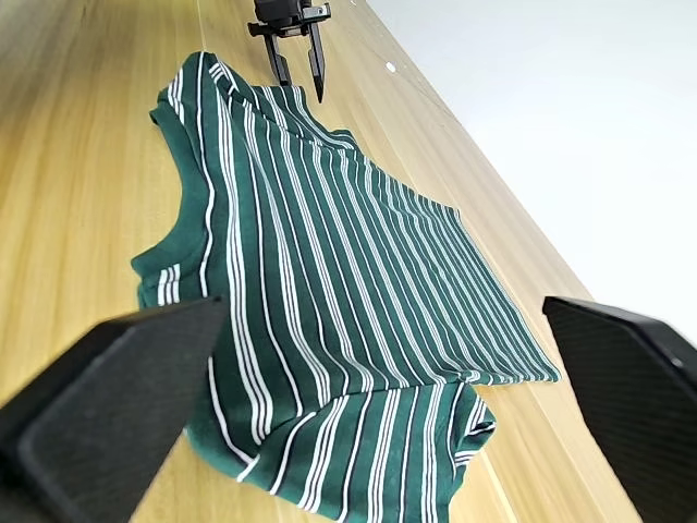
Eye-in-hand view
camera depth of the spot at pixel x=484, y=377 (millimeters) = 302
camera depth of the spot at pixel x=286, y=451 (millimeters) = 165
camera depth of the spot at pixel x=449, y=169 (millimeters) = 637
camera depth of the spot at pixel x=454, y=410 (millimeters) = 251
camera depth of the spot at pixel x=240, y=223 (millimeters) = 229
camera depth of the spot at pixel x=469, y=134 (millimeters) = 844
